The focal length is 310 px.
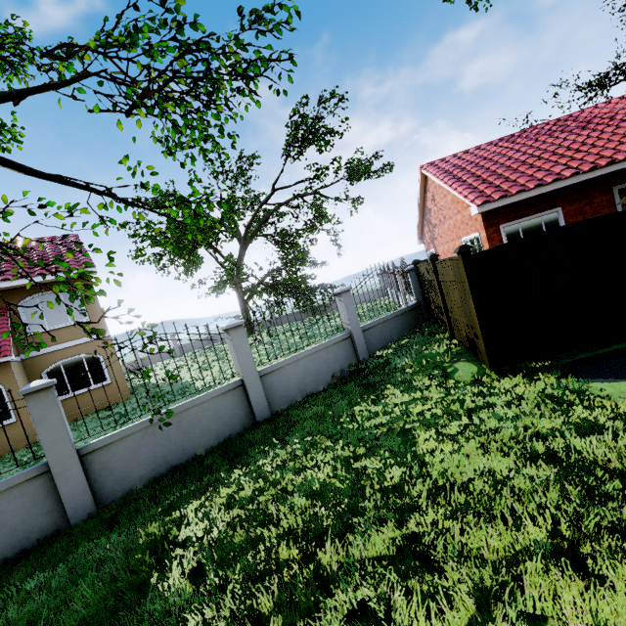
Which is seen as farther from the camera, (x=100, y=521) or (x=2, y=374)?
(x=2, y=374)

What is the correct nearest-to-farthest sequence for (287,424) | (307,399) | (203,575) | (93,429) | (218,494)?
(203,575) → (218,494) → (287,424) → (307,399) → (93,429)

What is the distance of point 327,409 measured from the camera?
7137 millimetres

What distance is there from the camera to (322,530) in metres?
3.61

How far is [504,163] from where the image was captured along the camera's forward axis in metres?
12.5

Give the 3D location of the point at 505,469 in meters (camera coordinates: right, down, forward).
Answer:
(2.34, 1.90, 3.81)

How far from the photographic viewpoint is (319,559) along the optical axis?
3377mm

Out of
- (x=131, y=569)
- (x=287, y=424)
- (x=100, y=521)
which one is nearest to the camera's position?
(x=131, y=569)

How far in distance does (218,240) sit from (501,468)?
19551 millimetres

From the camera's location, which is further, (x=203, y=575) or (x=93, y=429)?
(x=93, y=429)

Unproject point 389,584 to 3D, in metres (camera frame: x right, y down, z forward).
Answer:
(0.67, 2.35, 2.71)

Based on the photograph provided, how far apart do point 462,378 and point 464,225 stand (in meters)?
8.64

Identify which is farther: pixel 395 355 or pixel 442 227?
pixel 442 227

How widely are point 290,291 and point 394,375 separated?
68.1 feet

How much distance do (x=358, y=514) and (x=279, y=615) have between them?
4.34 feet

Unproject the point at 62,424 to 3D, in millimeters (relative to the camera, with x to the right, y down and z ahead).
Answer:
(-4387, 1941, 5473)

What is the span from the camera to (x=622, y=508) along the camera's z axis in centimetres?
282

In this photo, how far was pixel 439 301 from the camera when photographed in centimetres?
941

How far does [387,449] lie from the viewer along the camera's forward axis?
511 centimetres

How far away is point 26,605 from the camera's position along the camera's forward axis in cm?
363

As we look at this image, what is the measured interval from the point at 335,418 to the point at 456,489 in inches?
131

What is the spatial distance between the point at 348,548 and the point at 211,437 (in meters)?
4.67

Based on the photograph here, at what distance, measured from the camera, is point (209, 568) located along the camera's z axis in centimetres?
359
